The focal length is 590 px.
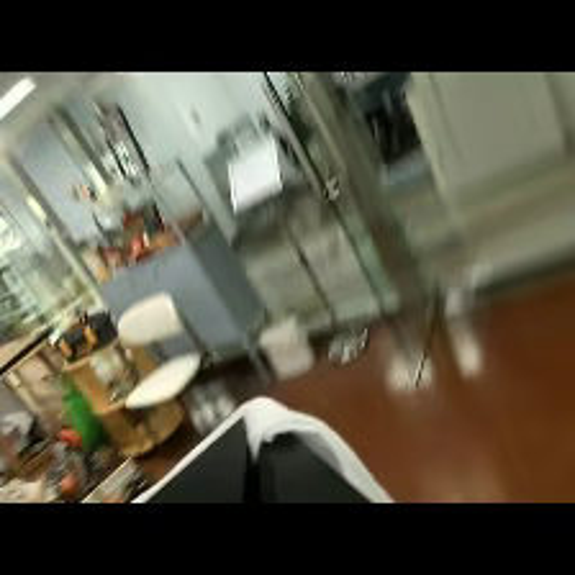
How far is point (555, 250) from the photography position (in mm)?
2484

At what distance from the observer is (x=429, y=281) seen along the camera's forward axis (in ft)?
8.898

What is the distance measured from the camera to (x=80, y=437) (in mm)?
2896

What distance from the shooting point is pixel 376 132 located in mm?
2447

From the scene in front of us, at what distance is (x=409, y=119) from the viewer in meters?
2.389

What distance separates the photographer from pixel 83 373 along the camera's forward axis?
2.753 meters

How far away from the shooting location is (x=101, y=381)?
9.099ft

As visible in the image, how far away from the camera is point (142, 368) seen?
9.054 ft
